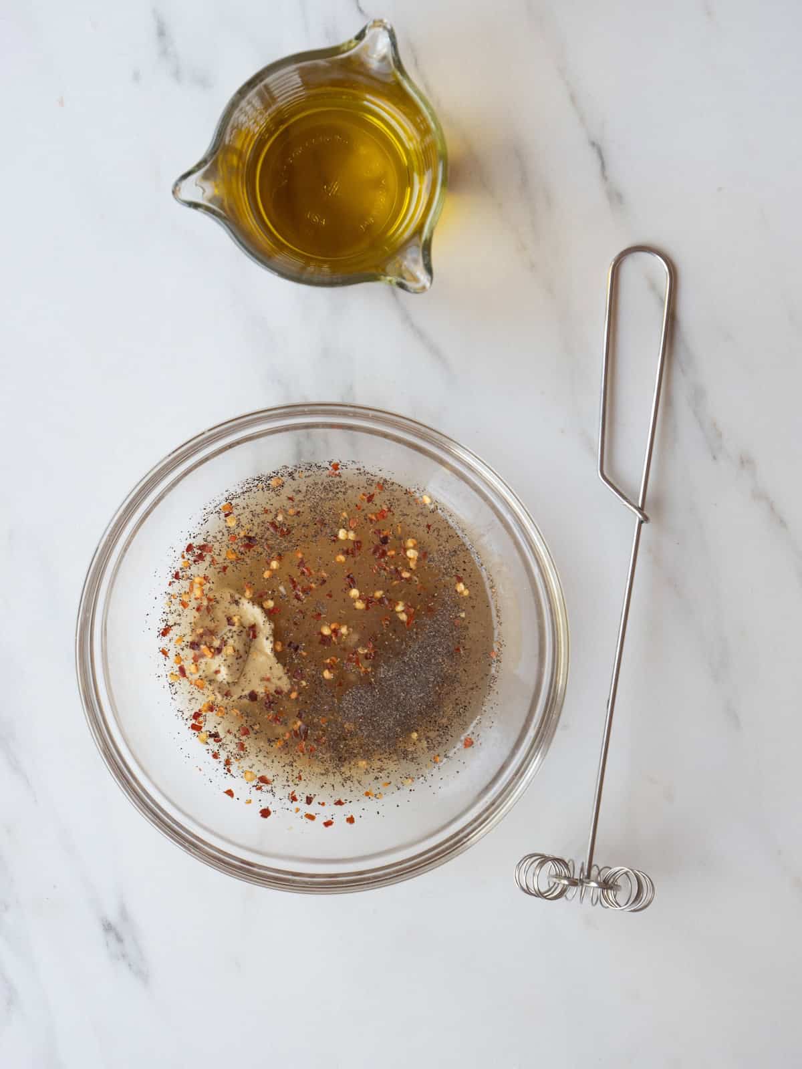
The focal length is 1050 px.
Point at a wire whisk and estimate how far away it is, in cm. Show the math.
Location: (548, 865)
Endpoints: (585, 897), (644, 245)
Apparent size = √((644 - 585)² + (897 - 245)²) = 655 px
True size ≈ 26.4 cm
Depth = focal length × true size / apparent size = 1050 × 26.4 / 655 = 42.3 cm
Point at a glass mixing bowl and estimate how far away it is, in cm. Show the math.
Location: (158, 725)
Endpoints: (80, 623), (564, 682)
Apparent size = √((564 - 80)² + (682 - 623)²) = 488 px
True size ≈ 19.5 cm
Depth = focal length × true size / apparent size = 1050 × 19.5 / 488 = 42.0 cm
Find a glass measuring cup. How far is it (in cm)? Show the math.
Location: (329, 168)
Endpoints: (174, 183), (446, 164)
Apparent size = √((446 - 174)² + (183 - 164)²) = 273 px
True size ≈ 10.0 cm
Depth = focal length × true size / apparent size = 1050 × 10.0 / 273 = 38.5 cm
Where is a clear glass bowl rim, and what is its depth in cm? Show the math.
Location: (117, 552)
Endpoints: (144, 479), (494, 821)
Apparent size = √((494 - 144)² + (821 - 479)²) = 489 px
True size ≈ 19.5 cm
Depth = focal length × true size / apparent size = 1050 × 19.5 / 489 = 41.9 cm
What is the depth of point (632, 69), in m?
0.40
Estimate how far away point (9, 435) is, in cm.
42.7
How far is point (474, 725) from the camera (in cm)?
41.6
